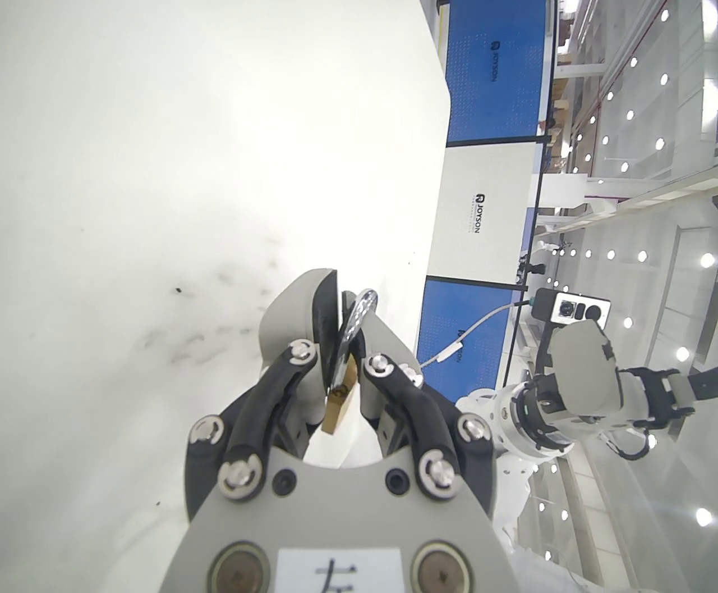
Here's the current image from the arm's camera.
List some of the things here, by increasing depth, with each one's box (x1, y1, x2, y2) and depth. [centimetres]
blue partition panel: [446, 0, 546, 142]; 226.8 cm
white partition panel: [429, 143, 536, 284]; 257.4 cm
blue partition panel: [417, 280, 512, 402]; 281.9 cm

